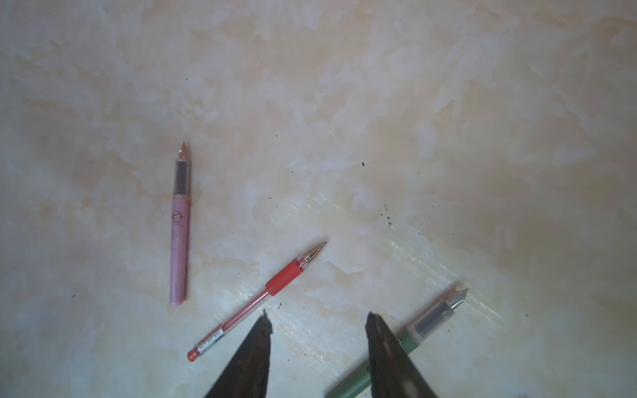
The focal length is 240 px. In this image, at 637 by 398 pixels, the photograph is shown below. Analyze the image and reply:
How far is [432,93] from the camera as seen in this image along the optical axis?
16.9cm

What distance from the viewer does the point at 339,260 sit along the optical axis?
7.00 inches

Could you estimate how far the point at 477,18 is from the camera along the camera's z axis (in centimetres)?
16.4

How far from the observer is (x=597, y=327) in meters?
0.147

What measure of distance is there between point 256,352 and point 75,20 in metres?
0.350

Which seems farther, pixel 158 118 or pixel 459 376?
pixel 158 118

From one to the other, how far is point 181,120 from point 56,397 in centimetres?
26.1

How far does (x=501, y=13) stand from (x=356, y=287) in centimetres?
20.6

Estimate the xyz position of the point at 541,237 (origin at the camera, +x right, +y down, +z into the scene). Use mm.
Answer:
(142, 23, 153)

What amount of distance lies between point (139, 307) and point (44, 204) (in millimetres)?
142

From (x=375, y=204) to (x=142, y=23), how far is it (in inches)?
10.43

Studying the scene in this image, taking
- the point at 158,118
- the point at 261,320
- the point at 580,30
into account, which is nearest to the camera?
the point at 261,320

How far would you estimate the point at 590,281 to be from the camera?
0.148 m

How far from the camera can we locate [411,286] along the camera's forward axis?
0.550ft

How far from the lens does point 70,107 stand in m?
0.232

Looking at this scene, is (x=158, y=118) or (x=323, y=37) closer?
(x=323, y=37)

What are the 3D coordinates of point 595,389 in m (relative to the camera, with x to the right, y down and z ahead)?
(0.165, 0.106, 0.146)

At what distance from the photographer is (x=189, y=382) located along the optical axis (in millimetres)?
198

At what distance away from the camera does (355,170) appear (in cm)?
17.7

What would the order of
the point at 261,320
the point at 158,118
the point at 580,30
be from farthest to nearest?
the point at 158,118 → the point at 580,30 → the point at 261,320

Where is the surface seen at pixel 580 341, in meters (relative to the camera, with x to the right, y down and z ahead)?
(0.159, 0.081, 0.148)

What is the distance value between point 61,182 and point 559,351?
418mm

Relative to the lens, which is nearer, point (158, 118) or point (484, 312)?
point (484, 312)
